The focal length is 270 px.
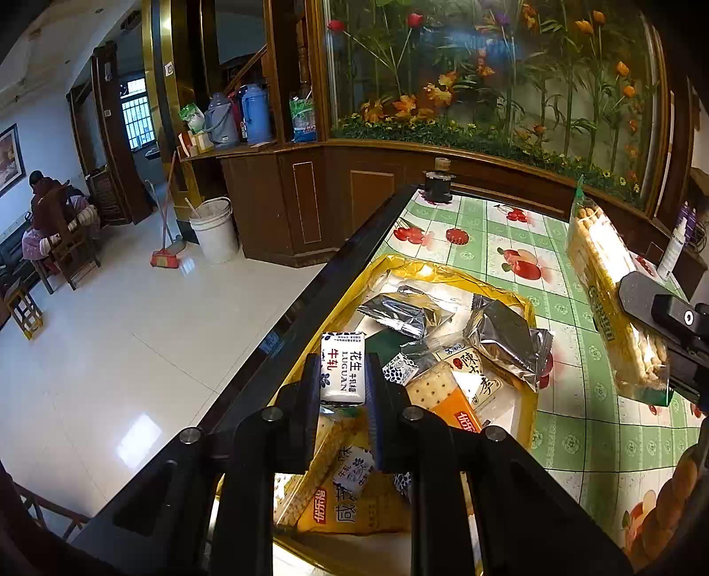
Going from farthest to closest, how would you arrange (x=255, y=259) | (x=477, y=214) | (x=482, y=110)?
1. (x=255, y=259)
2. (x=482, y=110)
3. (x=477, y=214)

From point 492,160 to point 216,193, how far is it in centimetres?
177.9

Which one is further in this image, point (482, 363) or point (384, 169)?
point (384, 169)

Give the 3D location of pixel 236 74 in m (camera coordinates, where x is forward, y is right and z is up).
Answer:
(1.372, -0.737, 1.528)

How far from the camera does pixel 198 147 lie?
1.388 meters

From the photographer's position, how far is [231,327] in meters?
1.319

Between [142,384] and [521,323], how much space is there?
4.881 ft

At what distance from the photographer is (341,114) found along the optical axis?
1169mm

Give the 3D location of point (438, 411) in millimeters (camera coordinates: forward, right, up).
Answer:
(164, 66, -82)

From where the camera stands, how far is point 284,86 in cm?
111.3

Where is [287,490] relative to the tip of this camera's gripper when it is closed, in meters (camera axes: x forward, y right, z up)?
(0.006, -0.033, -0.091)

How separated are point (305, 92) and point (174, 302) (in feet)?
4.697

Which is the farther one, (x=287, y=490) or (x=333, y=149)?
(x=333, y=149)

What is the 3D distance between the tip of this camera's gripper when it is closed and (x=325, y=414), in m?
0.065

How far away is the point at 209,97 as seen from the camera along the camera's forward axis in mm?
1417

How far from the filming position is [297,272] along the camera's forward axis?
1.630m

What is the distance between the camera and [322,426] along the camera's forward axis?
16.5 centimetres

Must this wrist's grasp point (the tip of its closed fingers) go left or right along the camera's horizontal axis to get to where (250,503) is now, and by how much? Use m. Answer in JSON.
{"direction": "left", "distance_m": 0.019}

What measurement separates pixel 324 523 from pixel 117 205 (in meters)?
3.924

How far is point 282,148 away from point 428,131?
0.710 meters

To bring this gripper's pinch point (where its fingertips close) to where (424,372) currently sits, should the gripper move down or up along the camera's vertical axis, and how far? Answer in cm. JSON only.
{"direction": "down", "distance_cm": 2.5}

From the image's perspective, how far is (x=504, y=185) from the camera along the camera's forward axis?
986mm

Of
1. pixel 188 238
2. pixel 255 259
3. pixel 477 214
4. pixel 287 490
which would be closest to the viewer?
pixel 287 490

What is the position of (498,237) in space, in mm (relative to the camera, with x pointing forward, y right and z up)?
(417, 277, 94)

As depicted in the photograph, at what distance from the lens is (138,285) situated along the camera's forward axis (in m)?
1.658

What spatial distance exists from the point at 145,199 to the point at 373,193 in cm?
307.3

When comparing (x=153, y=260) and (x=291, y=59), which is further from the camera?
(x=153, y=260)
